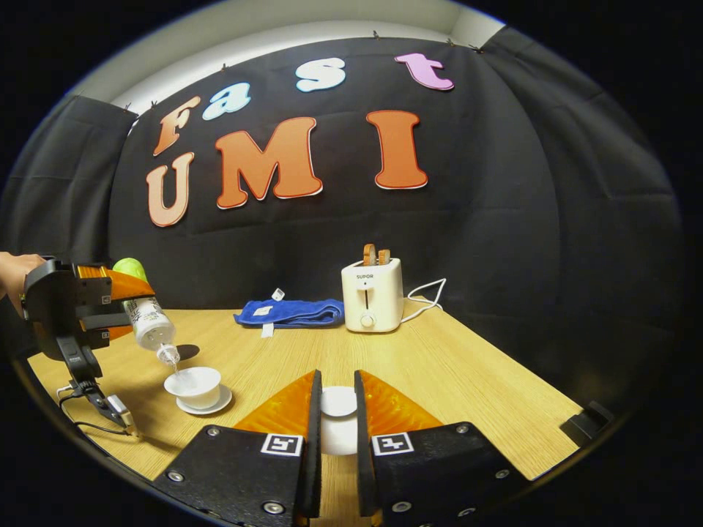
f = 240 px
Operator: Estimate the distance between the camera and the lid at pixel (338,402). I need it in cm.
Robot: 11.2
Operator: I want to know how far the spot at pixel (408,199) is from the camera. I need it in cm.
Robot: 64.1
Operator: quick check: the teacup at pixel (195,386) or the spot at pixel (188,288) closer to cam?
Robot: teacup at pixel (195,386)
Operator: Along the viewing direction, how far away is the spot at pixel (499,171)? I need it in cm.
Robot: 55.6
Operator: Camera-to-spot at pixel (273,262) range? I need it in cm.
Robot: 72.5
